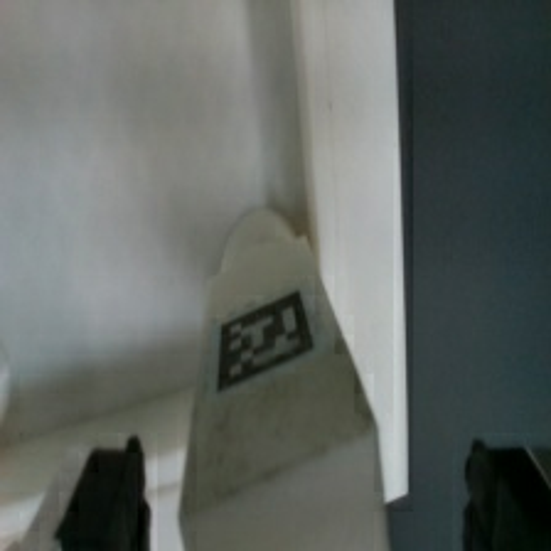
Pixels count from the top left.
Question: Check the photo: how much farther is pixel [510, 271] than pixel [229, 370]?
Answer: 77 millimeters

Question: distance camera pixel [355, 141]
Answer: 118 millimeters

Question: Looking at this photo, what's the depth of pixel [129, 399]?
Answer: 151 millimeters

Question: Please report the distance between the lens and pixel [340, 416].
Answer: 67 millimeters

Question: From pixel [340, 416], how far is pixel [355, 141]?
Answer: 64 millimeters

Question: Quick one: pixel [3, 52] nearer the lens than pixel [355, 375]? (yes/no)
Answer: no

